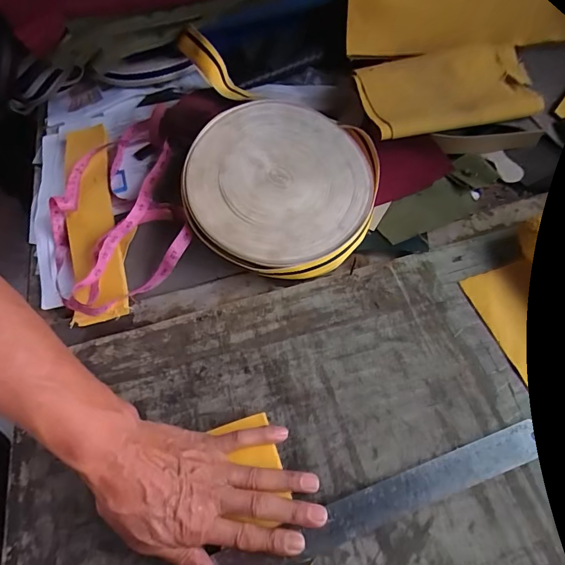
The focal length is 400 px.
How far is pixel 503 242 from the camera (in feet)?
1.48

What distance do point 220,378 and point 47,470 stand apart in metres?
0.17

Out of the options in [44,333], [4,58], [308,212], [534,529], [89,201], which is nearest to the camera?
[44,333]

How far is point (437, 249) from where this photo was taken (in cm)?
45.0

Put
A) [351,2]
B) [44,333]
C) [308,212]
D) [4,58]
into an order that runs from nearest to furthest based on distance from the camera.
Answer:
[44,333] → [308,212] → [351,2] → [4,58]

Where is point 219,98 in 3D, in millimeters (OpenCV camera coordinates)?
(-87, -253, 551)

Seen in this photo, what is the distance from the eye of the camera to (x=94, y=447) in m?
0.27

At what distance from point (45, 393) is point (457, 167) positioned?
1.690 feet

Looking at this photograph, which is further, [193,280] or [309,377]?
[193,280]

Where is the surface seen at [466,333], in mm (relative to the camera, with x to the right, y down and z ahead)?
(183, 50, 397)

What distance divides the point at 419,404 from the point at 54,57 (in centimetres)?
62.0

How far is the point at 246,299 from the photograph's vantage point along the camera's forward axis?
16.86 inches

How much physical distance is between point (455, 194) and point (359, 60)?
0.28 meters

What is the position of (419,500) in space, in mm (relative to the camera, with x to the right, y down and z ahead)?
(110, 176, 323)

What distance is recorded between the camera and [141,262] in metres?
0.55

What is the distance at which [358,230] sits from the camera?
44.0cm

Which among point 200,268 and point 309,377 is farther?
point 200,268

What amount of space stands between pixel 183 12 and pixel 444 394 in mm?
581

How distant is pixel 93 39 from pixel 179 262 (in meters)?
0.35

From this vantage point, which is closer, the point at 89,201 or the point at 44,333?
the point at 44,333

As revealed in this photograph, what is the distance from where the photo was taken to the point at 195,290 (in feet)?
1.49

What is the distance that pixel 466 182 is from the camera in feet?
1.70

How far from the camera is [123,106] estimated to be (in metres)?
0.62
